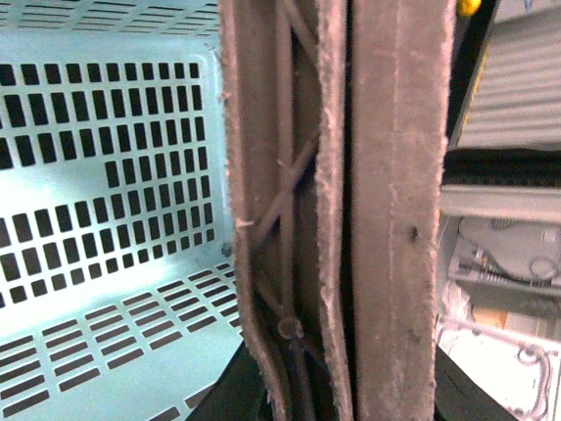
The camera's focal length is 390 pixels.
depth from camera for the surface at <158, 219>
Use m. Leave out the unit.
0.355

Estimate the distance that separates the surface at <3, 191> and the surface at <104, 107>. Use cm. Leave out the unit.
9.2

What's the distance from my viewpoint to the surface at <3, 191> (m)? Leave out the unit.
0.279

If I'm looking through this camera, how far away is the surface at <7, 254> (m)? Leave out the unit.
0.289

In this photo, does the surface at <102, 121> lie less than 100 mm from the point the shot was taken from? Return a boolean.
False

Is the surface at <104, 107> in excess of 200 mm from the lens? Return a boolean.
True

